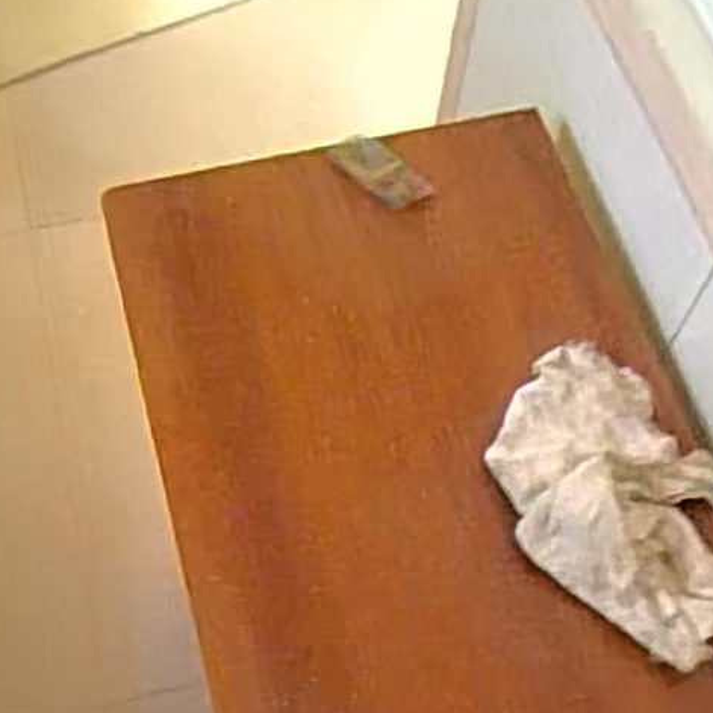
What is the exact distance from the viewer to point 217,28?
2.007m

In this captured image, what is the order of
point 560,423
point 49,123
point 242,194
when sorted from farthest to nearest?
point 49,123 > point 242,194 > point 560,423

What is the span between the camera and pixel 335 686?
870mm

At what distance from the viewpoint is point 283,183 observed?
3.173ft

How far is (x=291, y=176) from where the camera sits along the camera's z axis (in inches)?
38.19

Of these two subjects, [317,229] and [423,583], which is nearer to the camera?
[423,583]

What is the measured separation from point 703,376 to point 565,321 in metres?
0.113

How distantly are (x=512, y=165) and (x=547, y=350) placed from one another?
0.185 meters

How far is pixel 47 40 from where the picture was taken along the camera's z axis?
185.6 cm

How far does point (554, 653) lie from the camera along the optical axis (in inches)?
33.27

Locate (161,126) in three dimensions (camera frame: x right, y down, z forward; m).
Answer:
(-0.339, -0.398, 2.013)

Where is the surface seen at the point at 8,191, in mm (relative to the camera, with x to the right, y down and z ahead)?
(-565, -268, 1859)

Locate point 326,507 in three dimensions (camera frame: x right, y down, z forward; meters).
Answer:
(-0.023, 0.117, 0.884)

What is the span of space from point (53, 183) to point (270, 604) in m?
1.147

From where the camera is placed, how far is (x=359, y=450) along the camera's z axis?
0.890 meters

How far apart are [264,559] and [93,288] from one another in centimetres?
106.1

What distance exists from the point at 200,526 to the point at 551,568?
0.269 m

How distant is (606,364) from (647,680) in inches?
9.22

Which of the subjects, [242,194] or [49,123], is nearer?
[242,194]

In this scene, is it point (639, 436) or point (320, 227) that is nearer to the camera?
point (639, 436)

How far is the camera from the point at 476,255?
960mm

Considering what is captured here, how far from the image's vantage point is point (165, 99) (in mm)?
1994

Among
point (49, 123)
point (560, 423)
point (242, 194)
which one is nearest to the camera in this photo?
point (560, 423)
